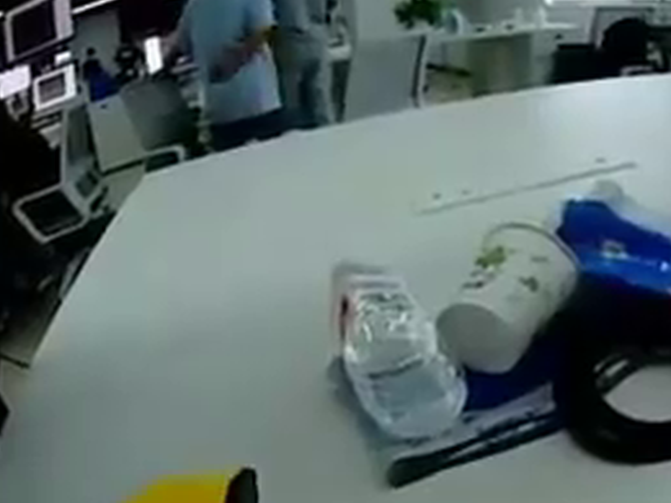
Work out how far the spot at pixel (163, 112) is from the camera's viewpoint. Use inches.
=> 123.6 inches.
For this image, determine the depth of the spot at pixel (610, 259). Use inches.
=> 13.6 inches.
So is the spot at pixel (197, 450) further from the camera than 5.8 inches, would you say? True or false?
=> True.
camera-to-spot at pixel (223, 266) minus camera-to-spot at pixel (625, 217) in inches?
=> 9.1 inches.
what is distance of the spot at pixel (535, 212) to the camera
Use inches.
=> 21.6 inches.
Measure the spot at pixel (163, 112) to the spot at pixel (197, 450), straight line. Use inches.
=> 122.7 inches.
How far off is the spot at pixel (104, 264) from whoever took this picture in inches?
=> 27.3 inches.
